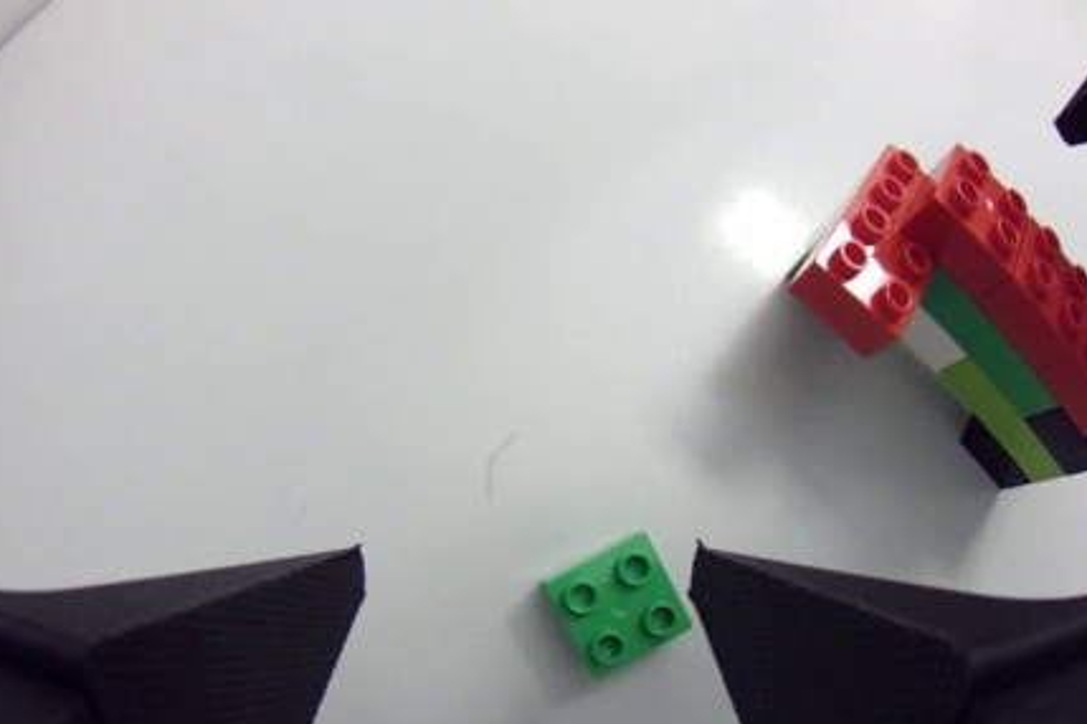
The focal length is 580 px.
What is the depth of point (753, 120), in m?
0.20
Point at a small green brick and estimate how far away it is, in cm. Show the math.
Location: (614, 598)
Endpoints: (569, 630), (668, 579)
Size in pixels = √((668 − 569)² + (630 − 579)²) = 111 px
Physical size ≈ 3.0 cm
Depth = focal length × physical size ÷ size in pixels = 580 × 3.0 ÷ 111 = 15.7 cm
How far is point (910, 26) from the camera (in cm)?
22.8
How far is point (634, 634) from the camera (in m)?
0.15
